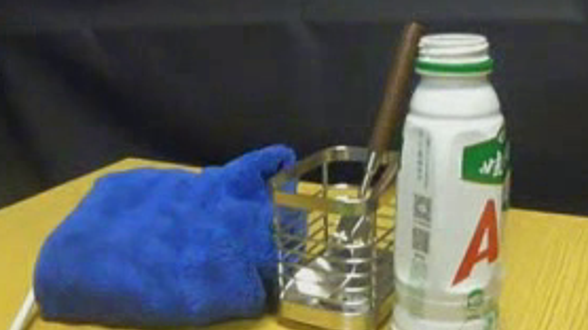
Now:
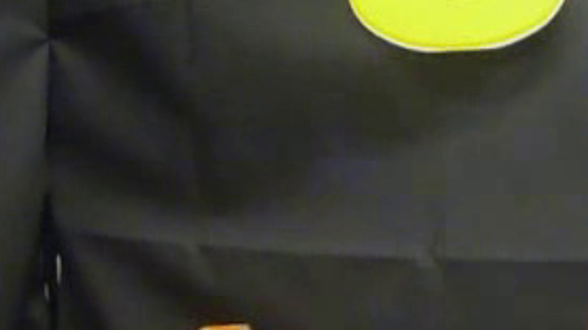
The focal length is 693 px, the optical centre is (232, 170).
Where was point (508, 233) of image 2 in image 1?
out of view
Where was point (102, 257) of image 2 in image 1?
[15, 54]
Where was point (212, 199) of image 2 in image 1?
out of view
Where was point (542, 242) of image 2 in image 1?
[418, 4]
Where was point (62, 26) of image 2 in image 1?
out of view
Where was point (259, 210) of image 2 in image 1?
out of view
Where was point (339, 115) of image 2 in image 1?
out of view
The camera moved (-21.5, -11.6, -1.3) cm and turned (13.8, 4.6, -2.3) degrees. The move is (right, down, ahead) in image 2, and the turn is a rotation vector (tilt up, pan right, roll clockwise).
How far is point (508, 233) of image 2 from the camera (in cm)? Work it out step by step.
Match in image 1: out of view, so can't triangulate
Depth by eye: about 76.2 cm
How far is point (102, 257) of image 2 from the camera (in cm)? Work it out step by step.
Match in image 1: (15, 54)
Lens distortion: too large to triangulate
Depth by eye: about 105.4 cm
